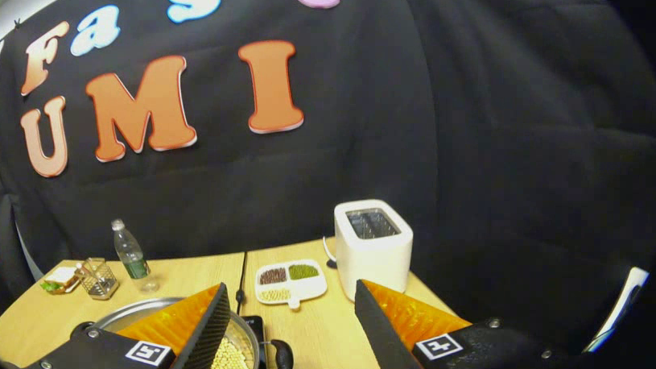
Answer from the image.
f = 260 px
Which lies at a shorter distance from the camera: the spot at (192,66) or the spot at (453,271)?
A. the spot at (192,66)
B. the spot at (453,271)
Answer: A
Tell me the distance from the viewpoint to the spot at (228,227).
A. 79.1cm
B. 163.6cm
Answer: A
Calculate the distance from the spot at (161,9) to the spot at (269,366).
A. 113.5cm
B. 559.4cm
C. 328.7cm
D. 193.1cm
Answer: A
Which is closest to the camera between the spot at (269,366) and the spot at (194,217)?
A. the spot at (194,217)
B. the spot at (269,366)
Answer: B
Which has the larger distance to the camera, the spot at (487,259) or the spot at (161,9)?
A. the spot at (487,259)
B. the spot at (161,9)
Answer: A
